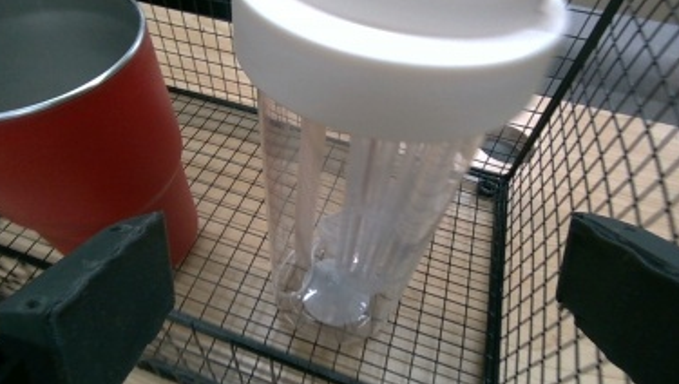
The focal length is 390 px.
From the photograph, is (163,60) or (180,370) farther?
(163,60)

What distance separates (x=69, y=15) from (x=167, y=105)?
0.06m

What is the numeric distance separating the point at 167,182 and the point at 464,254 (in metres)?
0.18

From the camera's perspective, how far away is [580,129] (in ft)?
1.15

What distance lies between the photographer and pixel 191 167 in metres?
0.29

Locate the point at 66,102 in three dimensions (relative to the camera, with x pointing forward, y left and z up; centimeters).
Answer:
(11.4, 8.1, 2.6)

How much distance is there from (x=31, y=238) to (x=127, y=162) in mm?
157

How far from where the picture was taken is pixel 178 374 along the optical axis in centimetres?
18.9

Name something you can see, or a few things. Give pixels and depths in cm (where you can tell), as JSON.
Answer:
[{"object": "red cup", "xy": [64, 153], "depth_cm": 12.4}, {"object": "clear cup", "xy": [373, 207]}]

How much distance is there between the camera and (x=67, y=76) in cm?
18.0

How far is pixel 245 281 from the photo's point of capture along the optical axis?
233mm

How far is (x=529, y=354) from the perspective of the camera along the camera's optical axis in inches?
8.47

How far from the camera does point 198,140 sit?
0.31 m

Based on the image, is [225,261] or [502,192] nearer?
[225,261]

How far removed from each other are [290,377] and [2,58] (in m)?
0.20

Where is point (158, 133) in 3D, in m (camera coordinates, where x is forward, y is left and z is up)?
(0.156, 0.073, 0.024)

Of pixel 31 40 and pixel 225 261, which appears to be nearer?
pixel 31 40

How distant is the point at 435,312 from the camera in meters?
0.23
